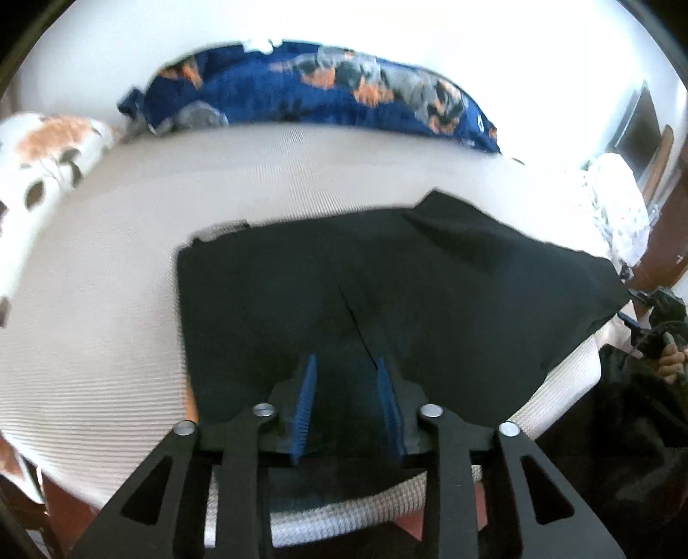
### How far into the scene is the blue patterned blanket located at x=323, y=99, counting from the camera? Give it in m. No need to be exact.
Looks like 0.35 meters.

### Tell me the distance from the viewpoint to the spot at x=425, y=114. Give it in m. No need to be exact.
Roughly 0.42 meters from the viewpoint.

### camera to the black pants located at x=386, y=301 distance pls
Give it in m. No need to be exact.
Approximately 0.16 meters.

